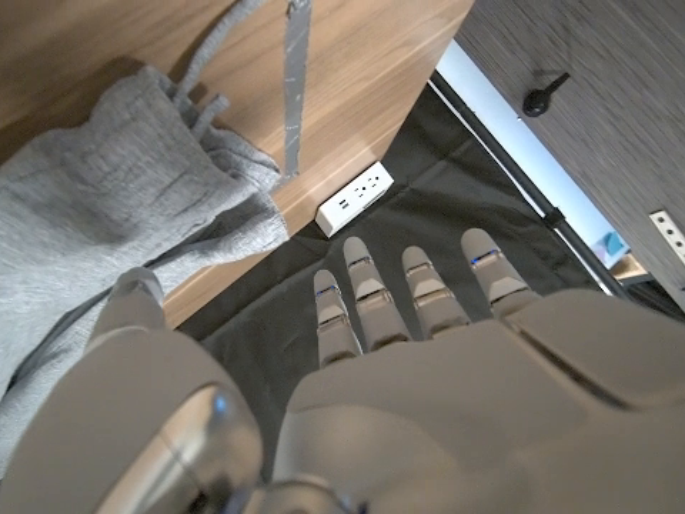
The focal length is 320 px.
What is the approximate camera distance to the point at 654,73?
3.705 ft

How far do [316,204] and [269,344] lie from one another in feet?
0.807

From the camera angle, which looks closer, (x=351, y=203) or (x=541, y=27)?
(x=351, y=203)

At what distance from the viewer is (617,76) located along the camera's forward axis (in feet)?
3.833

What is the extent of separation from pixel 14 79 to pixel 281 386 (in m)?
0.526

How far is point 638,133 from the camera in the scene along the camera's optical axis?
3.877 feet

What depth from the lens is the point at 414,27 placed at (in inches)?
11.22

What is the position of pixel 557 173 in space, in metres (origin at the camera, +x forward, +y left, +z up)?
(1.327, -0.789, 0.284)

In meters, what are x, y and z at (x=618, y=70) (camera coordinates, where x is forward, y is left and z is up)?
(1.164, -0.860, 0.539)

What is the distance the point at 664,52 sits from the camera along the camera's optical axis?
3.643ft

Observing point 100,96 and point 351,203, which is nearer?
point 100,96

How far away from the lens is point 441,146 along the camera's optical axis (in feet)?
2.175

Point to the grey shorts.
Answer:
[29, 299]

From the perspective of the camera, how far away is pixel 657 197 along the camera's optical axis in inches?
47.42

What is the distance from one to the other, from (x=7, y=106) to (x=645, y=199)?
1.588 m

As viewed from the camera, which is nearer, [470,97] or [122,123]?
[122,123]

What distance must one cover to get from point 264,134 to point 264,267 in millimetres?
372

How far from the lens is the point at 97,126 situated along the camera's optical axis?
4.68 inches
